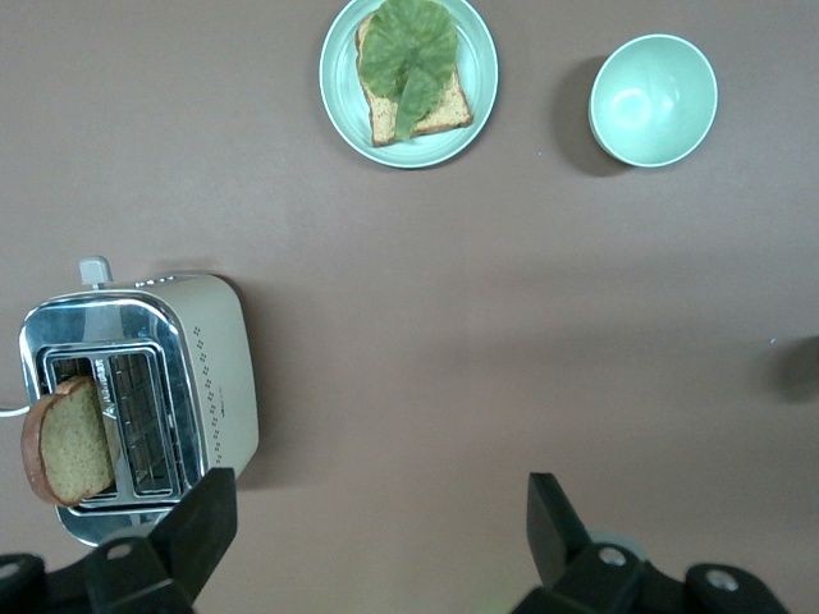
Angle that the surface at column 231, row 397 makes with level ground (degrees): 90
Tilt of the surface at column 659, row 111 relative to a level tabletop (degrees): 17
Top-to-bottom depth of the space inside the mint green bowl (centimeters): 4.2
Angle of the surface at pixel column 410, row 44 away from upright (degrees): 88
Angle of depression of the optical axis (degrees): 81
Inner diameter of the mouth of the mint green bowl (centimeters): 12.4
